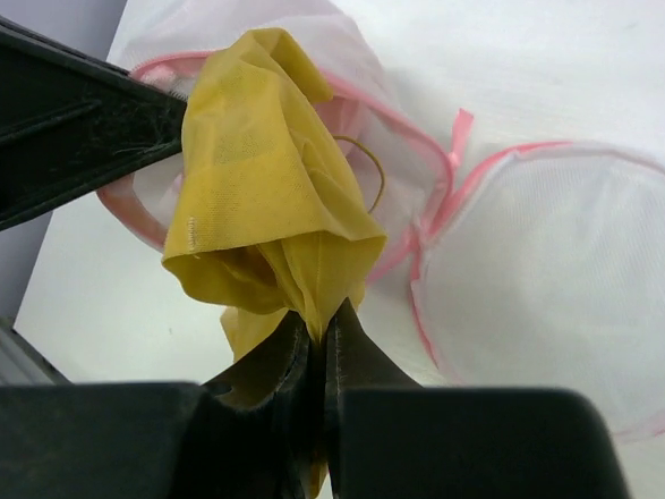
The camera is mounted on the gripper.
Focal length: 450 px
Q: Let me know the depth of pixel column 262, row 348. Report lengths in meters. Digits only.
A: 0.097
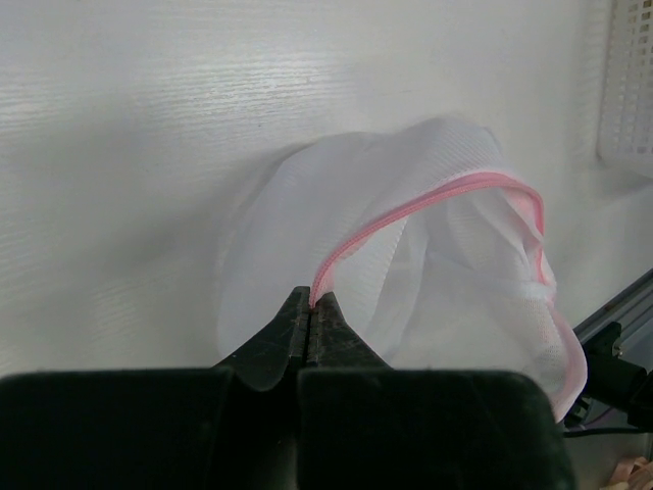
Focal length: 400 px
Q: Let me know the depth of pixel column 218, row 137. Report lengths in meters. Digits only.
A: 0.211
